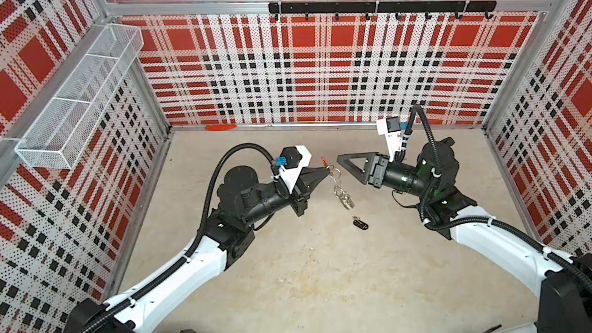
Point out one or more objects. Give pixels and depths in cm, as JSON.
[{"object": "black key tag with key", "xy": [358, 222], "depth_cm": 98.9}]
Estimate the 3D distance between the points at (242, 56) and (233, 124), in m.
0.295
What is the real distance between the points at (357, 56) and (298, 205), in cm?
62.8
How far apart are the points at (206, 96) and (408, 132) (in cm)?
77.5
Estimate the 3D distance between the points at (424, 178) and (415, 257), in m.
0.369
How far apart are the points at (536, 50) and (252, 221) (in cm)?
95.1
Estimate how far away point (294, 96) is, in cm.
121.7
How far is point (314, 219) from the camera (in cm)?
100.5
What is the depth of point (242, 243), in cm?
59.2
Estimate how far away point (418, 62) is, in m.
1.105
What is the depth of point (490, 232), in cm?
54.4
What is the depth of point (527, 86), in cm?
107.6
